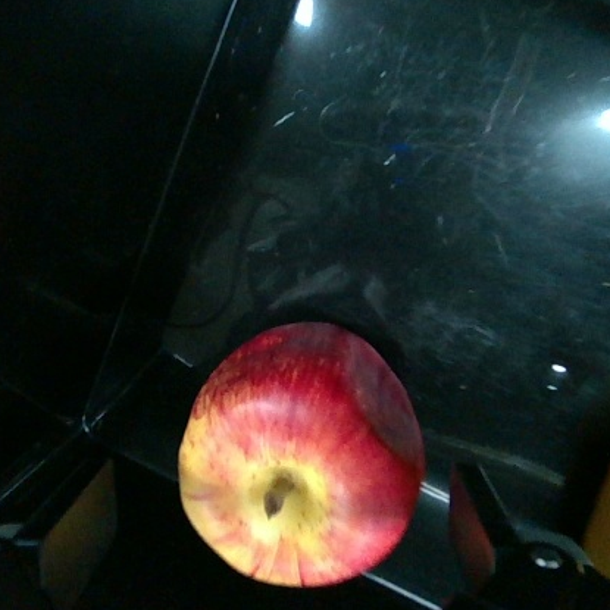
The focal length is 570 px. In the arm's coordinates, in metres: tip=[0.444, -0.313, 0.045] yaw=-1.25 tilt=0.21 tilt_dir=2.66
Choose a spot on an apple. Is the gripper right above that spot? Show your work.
Apple: pixel (302, 451)
Where the gripper would land: (282, 493)
Error right in the image ≈ 0.009 m
Error up in the image ≈ 0.023 m
Image right, in the arm's axes = (cos(yaw), sin(yaw)) = (cos(-1.25), sin(-1.25)) = (0.315, -0.949)
Image up, in the arm's axes = (-sin(yaw), cos(yaw)) = (0.949, 0.315)
Move = error right × image right + error up × image up = 0.009 × (0.315, -0.949) + 0.023 × (0.949, 0.315) = (0.025, -0.001) m
New position = tip + move = (0.444, -0.313) + (0.025, -0.001) = (0.469, -0.314) m
Distance to move = √(0.025² + (-0.001)²) = 0.025 m
Lined up (within 0.02 m)? 0.025 ≥ 0.02, so no
